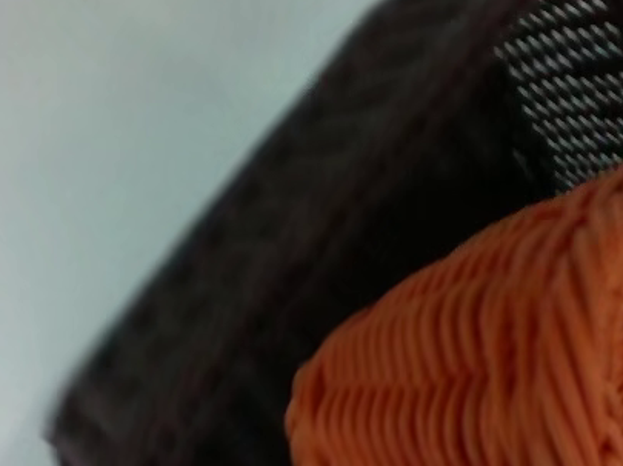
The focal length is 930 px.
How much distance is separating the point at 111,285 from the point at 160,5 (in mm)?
98

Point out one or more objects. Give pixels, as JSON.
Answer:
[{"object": "brown basket", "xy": [319, 292]}]

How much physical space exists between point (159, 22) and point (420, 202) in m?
0.15

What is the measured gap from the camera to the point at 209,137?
1.102 feet

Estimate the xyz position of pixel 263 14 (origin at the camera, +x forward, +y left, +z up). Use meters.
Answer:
(0.348, 0.018, 0.081)

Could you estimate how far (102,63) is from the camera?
0.31m

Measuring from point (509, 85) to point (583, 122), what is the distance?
1.46 inches

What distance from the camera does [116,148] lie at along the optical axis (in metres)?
0.32

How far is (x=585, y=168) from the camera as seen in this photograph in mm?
432

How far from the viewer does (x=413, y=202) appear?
0.41 m

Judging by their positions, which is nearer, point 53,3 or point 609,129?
point 53,3

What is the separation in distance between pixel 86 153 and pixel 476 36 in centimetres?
13.2

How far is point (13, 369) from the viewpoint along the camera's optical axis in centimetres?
30.5

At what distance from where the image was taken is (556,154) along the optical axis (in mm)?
440

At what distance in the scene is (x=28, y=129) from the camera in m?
0.30

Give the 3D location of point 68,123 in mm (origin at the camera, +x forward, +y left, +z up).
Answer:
(307, 80, 36)
